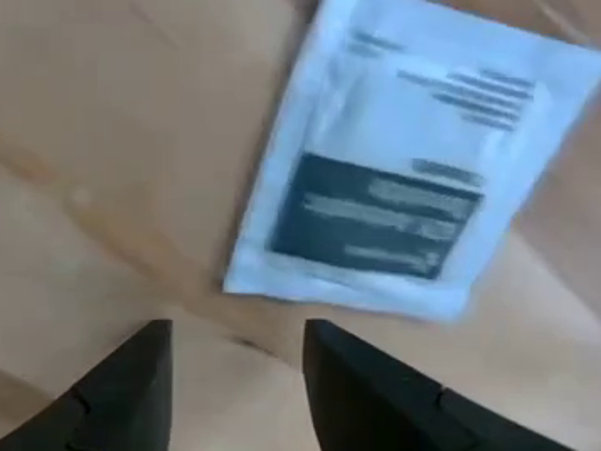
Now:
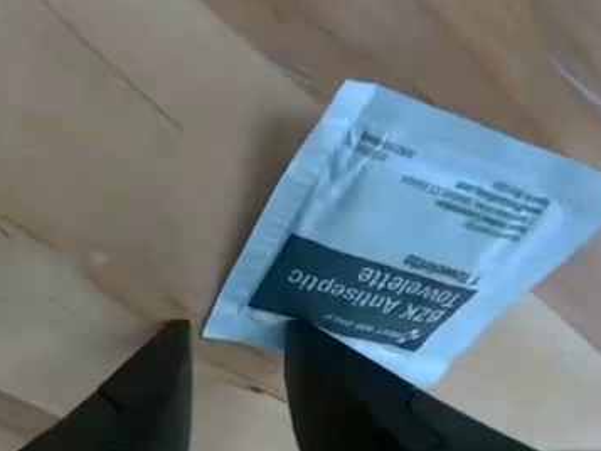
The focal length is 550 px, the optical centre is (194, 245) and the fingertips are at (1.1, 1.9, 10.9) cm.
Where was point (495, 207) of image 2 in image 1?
[486, 95]
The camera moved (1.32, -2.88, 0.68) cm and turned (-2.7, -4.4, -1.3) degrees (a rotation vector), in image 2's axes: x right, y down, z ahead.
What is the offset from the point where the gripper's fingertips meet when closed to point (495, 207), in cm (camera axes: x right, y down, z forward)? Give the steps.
In image 1: (486, 95)
Lens distortion: small
Corrected for the turn = (486, 95) rotated by (2.7, 4.4, 1.3) degrees = (551, 67)
Parallax in y = 67 - 207 = -140 px
Pixels from centre = 67 - 245 = -178 px
Depth = (focal length · move down - pixels from centre · move ahead) / parallax = (550 · (-2.88) - (-178) · 0.68) / (-140) = (-1584 - (-121.04)) / (-140) = -1462.96 / (-140) = 10.4 cm
Right of the camera = (x - centre x) · depth / focal length = (495 - 194) · 10.4 / 550 = 5.7 cm
Down from the camera = (y - centre y) · depth / focal length = (207 - 245) · 10.4 / 550 = -0.7 cm
From the fingertips = (right, down, depth) - fingertips = (5.7, -0.7, 10.4) - (1.1, 1.9, 10.9) = (4.6, -2.6, -0.5) cm
Would the fingertips close on that exact spot? no
